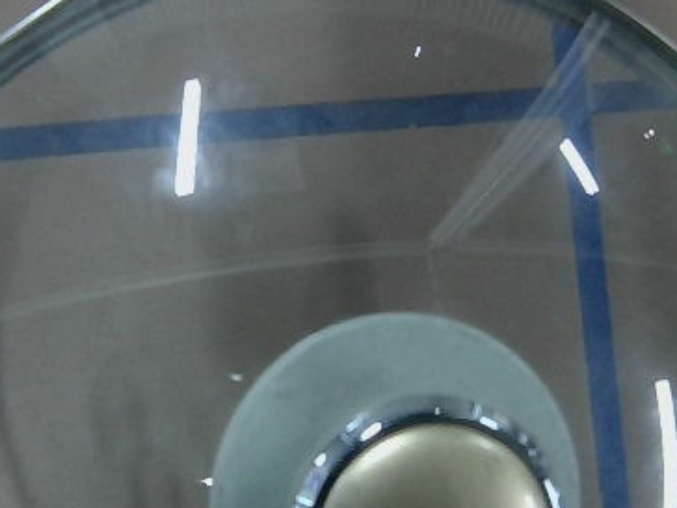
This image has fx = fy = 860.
Is the spot at pixel x=190, y=410 nearer the camera than the spot at pixel x=54, y=203 is?
Answer: nope
Looking at this photo, what's the depth of the spot at pixel x=214, y=309? In cm, please. Just the number.
Answer: 26.4
How far off is the spot at pixel x=501, y=404 from whoever took this picture? In cm, please. Just the number.
Answer: 16.6
